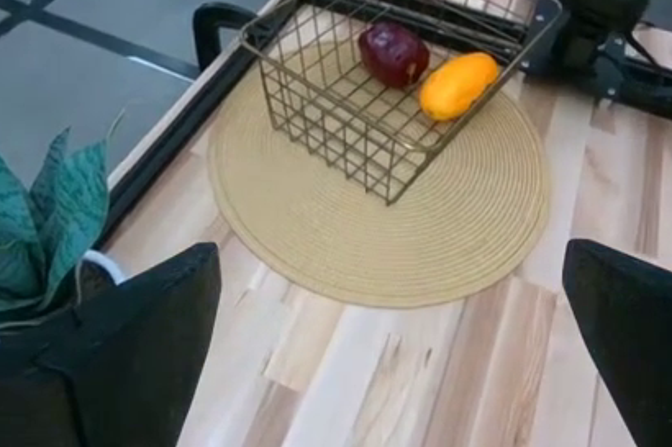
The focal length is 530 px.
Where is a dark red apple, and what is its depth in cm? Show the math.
Pixel: (395, 54)
Edge pixels: (369, 29), (417, 78)
Size in the image = √((417 − 369)² + (78 − 29)²) = 69 px
Actual size ≈ 8.0 cm
Depth = focal length × actual size ÷ size in the image = 530 × 8.0 ÷ 69 = 61.4 cm
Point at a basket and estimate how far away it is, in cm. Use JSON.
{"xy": [472, 12], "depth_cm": 73.4}
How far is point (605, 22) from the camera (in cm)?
60.2
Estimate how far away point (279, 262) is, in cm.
49.3
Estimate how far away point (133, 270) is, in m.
0.478
